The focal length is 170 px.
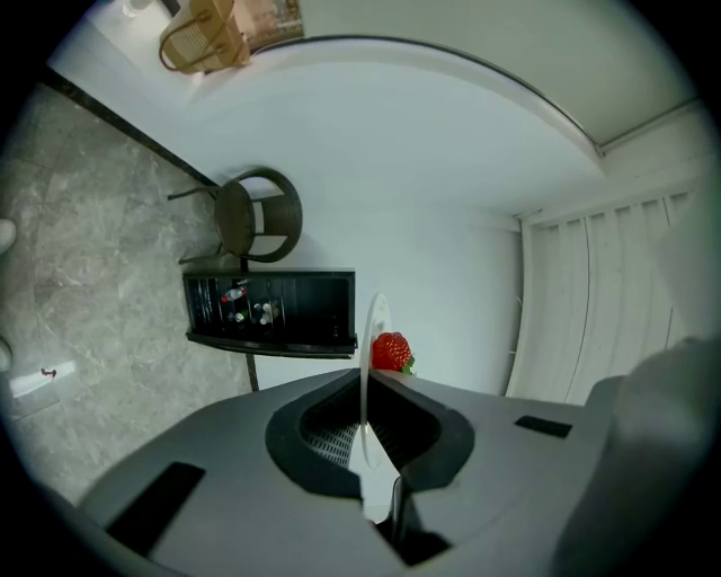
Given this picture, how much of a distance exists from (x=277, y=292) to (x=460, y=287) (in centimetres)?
150.8

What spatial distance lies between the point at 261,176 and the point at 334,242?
71.8 cm

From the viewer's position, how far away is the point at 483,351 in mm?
1484

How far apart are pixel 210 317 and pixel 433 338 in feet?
5.823

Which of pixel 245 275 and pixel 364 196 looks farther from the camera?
pixel 364 196

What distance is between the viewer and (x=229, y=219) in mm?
741

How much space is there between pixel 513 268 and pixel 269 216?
2.278m

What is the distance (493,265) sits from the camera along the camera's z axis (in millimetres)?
1426

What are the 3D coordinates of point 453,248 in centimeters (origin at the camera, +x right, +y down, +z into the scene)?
(82.0, -35.2, 139.7)

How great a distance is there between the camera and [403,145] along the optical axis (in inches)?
27.37

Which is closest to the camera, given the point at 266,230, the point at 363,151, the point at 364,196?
the point at 363,151

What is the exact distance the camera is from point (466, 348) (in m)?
1.475

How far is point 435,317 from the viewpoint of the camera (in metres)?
1.444

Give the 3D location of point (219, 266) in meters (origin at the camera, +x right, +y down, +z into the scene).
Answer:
(-1.097, -0.163, 1.079)

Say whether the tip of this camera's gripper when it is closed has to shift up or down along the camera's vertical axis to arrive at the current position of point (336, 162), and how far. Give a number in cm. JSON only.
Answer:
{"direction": "up", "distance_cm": 75.8}

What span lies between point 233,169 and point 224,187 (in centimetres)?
20.4

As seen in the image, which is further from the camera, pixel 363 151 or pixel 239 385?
pixel 239 385

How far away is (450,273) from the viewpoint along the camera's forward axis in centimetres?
141.7

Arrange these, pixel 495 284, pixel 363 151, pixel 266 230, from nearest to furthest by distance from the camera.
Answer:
pixel 363 151
pixel 266 230
pixel 495 284

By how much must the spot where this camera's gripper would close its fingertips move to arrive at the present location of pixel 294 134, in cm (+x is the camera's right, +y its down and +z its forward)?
(-31.6, -75.6, 48.2)

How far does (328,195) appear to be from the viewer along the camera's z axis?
119.6cm

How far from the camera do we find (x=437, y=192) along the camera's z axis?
44.09 inches

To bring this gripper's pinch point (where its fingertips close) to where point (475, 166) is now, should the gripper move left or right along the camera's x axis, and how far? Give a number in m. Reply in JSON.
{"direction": "right", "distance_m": 0.666}

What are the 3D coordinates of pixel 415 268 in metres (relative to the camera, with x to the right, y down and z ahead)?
(0.453, -0.161, 1.405)

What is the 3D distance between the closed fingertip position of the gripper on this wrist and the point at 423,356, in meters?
1.578

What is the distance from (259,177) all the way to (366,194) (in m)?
0.749
